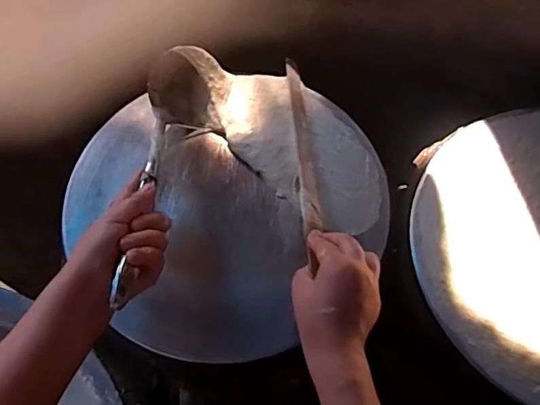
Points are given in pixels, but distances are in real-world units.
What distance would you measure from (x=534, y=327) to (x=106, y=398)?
49.5 cm

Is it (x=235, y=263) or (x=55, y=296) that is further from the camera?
(x=235, y=263)

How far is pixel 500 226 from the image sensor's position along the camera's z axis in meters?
0.573

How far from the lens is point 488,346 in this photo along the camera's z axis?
19.68 inches

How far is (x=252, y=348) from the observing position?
0.507 meters

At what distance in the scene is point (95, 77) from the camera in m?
1.043

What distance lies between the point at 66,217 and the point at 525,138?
568mm

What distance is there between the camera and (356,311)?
437mm

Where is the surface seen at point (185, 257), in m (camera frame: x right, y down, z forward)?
(-0.093, 0.061, 0.546)

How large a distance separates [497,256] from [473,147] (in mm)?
137

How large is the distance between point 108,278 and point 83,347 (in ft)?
0.193

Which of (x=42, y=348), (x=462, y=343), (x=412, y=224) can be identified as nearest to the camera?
(x=42, y=348)

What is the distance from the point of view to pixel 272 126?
0.600 m

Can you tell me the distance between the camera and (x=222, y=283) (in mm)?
536

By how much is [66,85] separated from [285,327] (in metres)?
0.744

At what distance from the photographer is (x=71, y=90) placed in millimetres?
1009

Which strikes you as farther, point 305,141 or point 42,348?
point 305,141

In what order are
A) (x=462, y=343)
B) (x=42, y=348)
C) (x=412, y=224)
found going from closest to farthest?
1. (x=42, y=348)
2. (x=462, y=343)
3. (x=412, y=224)

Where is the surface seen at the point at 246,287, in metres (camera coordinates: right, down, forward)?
(-0.025, 0.093, 0.536)

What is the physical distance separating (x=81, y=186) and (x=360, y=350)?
0.379 m

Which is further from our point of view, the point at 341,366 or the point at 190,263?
the point at 190,263

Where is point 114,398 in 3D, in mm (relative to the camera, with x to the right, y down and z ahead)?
(-187, 236, 592)

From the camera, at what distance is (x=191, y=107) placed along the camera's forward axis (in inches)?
24.56
